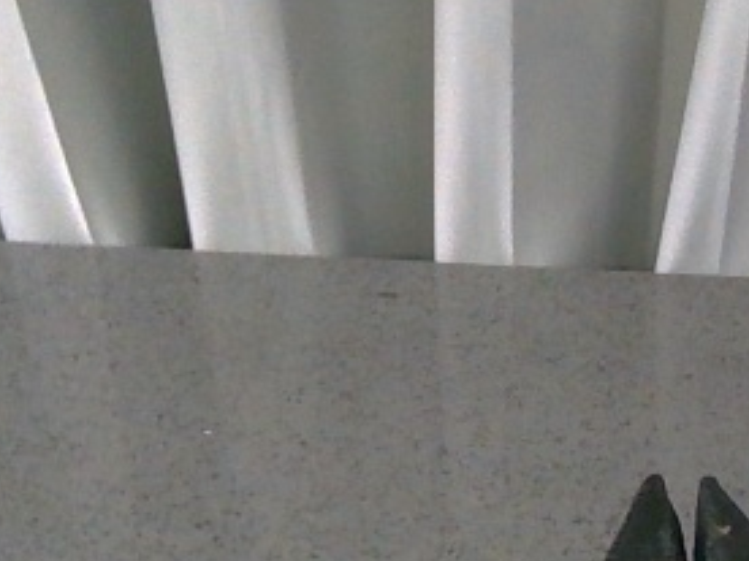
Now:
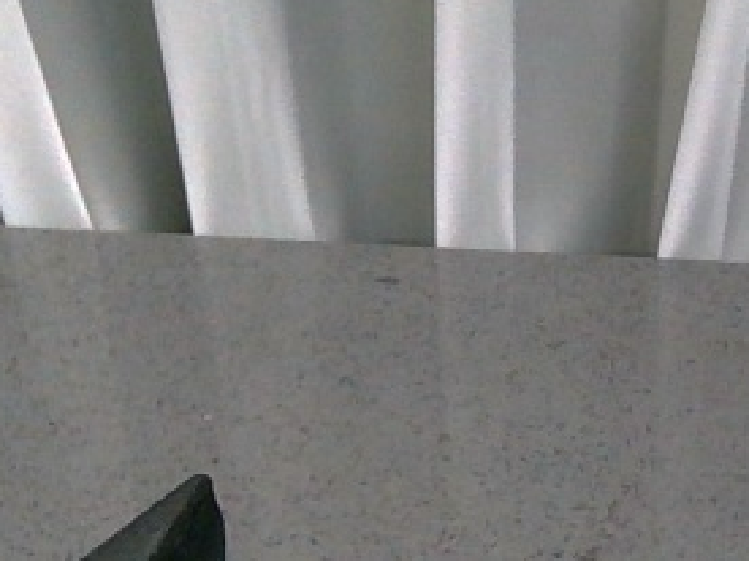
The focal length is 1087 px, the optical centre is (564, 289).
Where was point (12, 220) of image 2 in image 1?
[12, 235]
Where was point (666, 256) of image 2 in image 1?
[664, 270]
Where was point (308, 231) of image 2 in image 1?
[307, 246]
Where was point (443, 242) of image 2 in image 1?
[442, 256]
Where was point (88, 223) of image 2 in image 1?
[88, 238]
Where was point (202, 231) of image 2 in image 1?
[201, 246]
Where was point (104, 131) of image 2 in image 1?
[104, 145]
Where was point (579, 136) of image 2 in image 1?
[577, 150]
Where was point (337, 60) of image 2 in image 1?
[337, 75]
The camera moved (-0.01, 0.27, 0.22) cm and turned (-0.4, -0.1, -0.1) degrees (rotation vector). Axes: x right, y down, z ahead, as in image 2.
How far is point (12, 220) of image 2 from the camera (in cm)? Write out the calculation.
Match in image 1: (12, 235)
Lens distortion: small
Without the rotation = (12, 235) rotated by (0.4, 0.1, 0.1) degrees = (14, 226)
Disparity in y = 226 - 220 = 6 px, too small to triangulate
Depth by eye ~ 67.1 cm
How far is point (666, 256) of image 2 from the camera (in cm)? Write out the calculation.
Match in image 1: (664, 270)
Lens distortion: small
Without the rotation = (664, 270) rotated by (0.4, 0.1, 0.1) degrees = (666, 263)
Disparity in y = 263 - 256 = 7 px, too small to triangulate
Depth by eye ~ 66.0 cm
